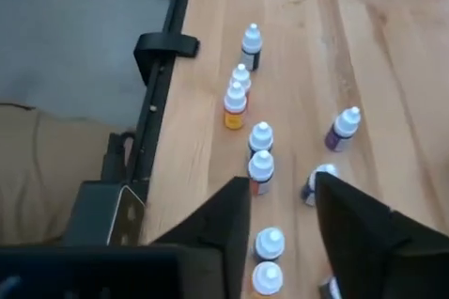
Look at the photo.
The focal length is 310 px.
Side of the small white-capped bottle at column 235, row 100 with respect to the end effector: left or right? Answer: Left.
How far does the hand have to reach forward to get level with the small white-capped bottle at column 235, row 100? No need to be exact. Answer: Approximately 14 centimetres.
